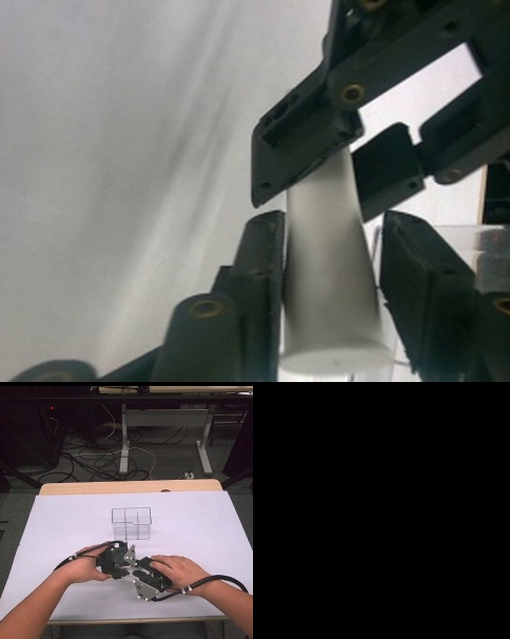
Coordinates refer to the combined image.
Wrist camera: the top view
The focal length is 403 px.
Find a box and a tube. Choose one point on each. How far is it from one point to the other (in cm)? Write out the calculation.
Box: at (499, 268), depth ≈ 21.4 cm
Tube: at (332, 285), depth ≈ 7.8 cm
Difference in the image plane ≈ 10.3 cm
Depth difference = 21.4 - 7.8 = 13.6 cm
Straight-line distance = √(difference in the image plane² + depth difference²) = √(10.3² + 13.6²) = 17.1 cm
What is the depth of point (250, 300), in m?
0.07
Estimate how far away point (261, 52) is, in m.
0.18
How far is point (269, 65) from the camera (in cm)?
18.4
